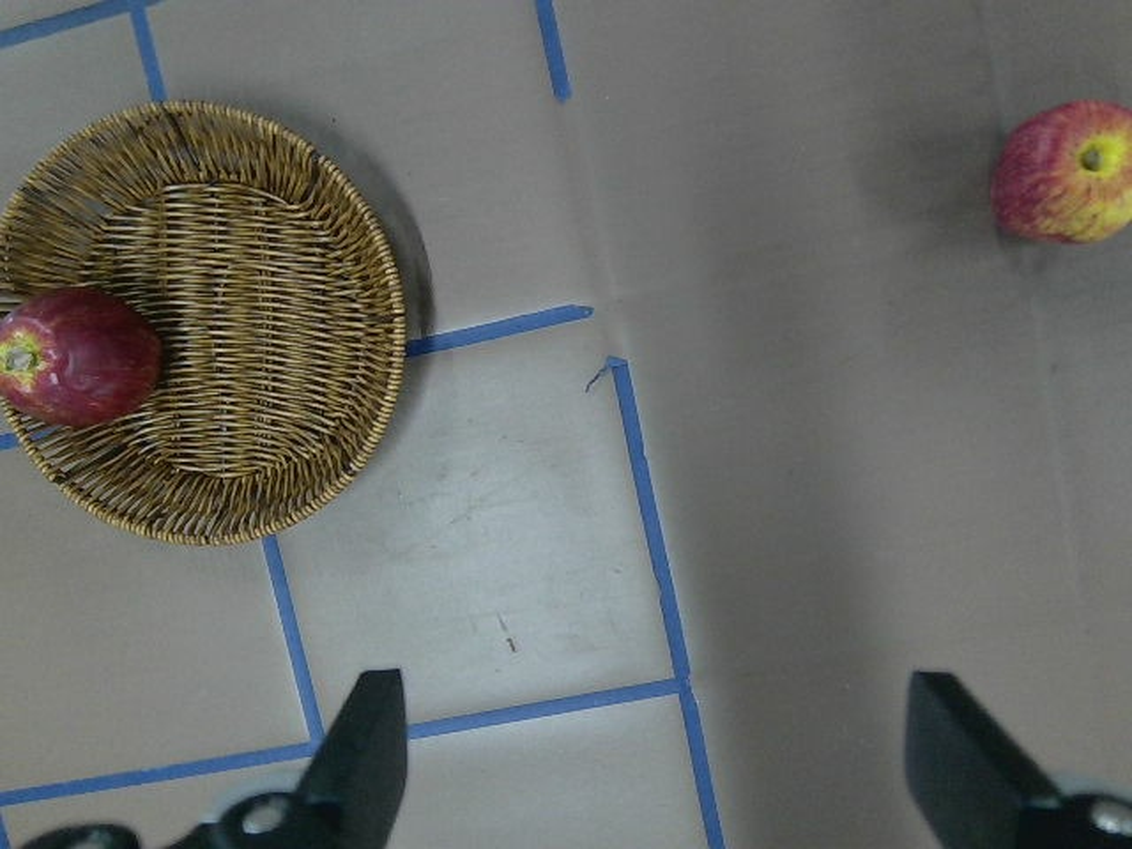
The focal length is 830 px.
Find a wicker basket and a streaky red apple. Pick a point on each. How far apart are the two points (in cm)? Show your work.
Wicker basket: pixel (198, 211), depth ≈ 48.2 cm
Streaky red apple: pixel (1063, 172), depth ≈ 39.9 cm
Gap across the image ≈ 45.7 cm
Depth gap = 48.2 - 39.9 = 8.3 cm
Total distance = √(gap across the image² + depth gap²) = √(45.7² + 8.3²) = 46.4 cm
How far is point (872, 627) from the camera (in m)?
0.489
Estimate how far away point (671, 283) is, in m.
0.475
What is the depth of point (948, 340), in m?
0.469
